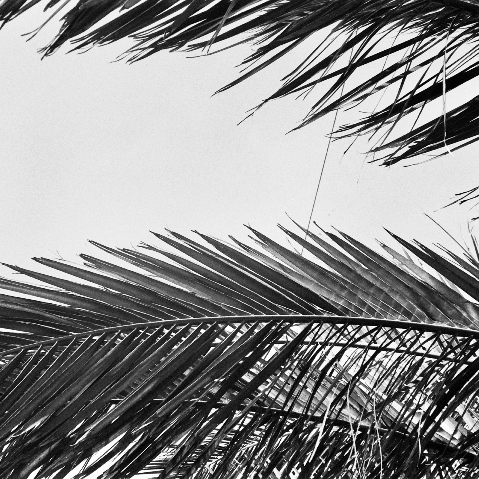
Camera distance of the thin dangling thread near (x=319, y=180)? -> 2.29 metres.
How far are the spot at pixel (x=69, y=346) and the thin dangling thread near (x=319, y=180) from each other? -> 0.86 metres.
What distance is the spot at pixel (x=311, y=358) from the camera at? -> 2.01 metres.
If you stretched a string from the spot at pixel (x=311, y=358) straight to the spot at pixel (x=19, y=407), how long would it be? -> 0.73 metres.
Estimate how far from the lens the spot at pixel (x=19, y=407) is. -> 1.92 metres.
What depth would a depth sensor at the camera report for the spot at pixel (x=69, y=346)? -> 2.00 metres.
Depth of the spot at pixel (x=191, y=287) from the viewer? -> 2.03 metres.
